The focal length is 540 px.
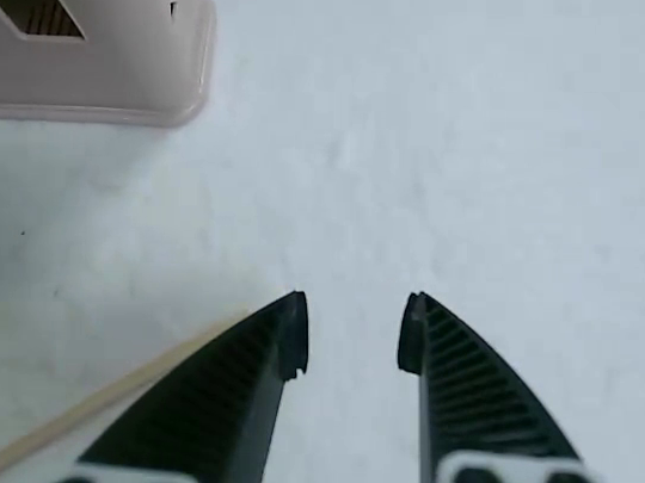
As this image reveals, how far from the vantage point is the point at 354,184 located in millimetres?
232

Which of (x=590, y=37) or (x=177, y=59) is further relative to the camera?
(x=590, y=37)

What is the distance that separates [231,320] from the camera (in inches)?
8.56

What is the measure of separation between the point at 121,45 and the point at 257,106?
6.7 cm

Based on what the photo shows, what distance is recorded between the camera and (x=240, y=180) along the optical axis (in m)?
0.232

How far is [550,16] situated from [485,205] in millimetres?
100

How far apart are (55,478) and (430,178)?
0.614 feet

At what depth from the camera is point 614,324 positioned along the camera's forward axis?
0.216m

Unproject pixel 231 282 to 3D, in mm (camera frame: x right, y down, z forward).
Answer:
(-37, 17, 221)

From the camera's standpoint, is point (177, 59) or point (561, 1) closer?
point (177, 59)

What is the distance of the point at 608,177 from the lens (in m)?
0.232

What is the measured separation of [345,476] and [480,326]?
0.078 meters

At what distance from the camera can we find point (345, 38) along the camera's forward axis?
249 mm

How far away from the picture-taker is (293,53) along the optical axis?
24.8 centimetres

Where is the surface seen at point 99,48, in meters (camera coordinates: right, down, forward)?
(-0.078, -0.068, 0.190)

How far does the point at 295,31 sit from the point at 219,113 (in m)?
0.054

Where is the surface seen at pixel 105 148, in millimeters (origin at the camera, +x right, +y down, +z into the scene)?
(-94, -40, 236)

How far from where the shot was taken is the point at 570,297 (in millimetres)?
219

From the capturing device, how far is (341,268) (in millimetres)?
222
